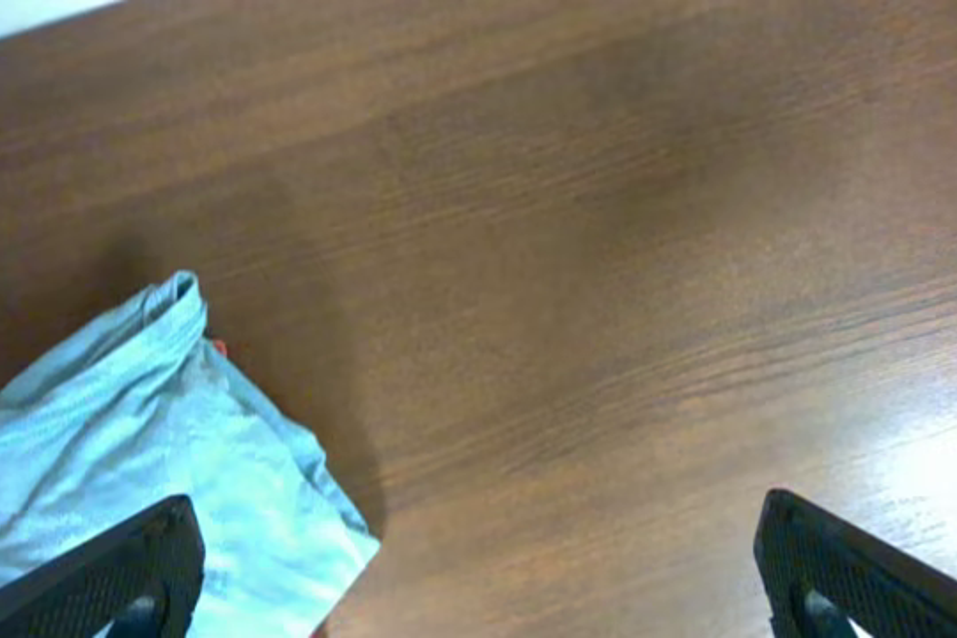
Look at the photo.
* **the pale blue garment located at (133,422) forward offset from the fingertips along the approach axis:** 177 mm
* **lateral correction for the pale blue garment:** Left
